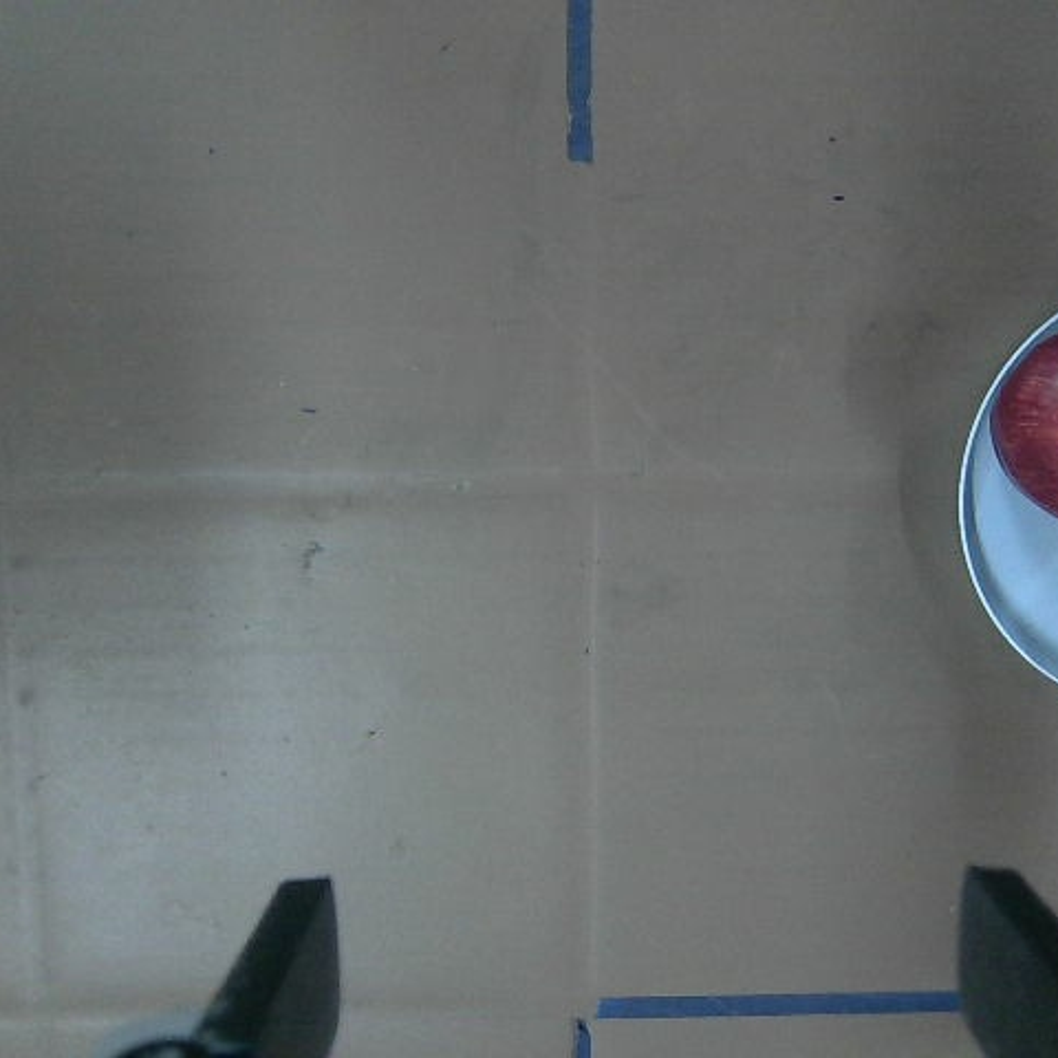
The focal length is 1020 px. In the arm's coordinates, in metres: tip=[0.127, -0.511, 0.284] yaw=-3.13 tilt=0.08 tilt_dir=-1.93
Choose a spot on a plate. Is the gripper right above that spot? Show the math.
Plate: pixel (1030, 556)
Where the gripper would land: (582, 644)
Offset right in the picture: about 0.190 m
Offset up in the picture: about 0.035 m
Picture right, in the arm's axes = (cos(yaw), sin(yaw)) = (cos(-3.13), sin(-3.13)) = (-1.000, -0.012)
Picture up, in the arm's axes = (-sin(yaw), cos(yaw)) = (0.012, -1.000)
Move = offset right * picture right + offset up * picture up = 0.190 * (-1.000, -0.012) + 0.035 * (0.012, -1.000) = (-0.190, -0.037) m
Target = tip + move = (0.127, -0.511) + (-0.190, -0.037) = (-0.063, -0.548) m
Length of the move = sqrt((-0.190)^2 + (-0.037)^2) = 0.194 m
Lined up (within 0.02 m)? 0.194 >= 0.02, so no
